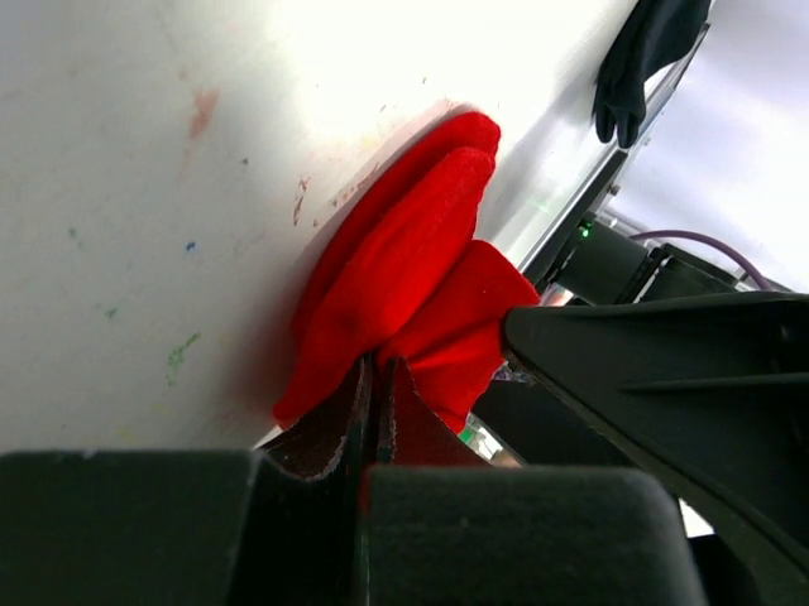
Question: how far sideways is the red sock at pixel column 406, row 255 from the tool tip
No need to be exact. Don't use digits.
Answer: Right by seven millimetres

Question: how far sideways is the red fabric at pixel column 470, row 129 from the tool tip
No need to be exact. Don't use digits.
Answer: Right by twenty-two millimetres

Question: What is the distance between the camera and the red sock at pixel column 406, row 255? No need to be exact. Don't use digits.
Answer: One hundred nine millimetres

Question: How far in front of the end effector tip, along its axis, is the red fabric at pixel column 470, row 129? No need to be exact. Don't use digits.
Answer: Twenty-six millimetres

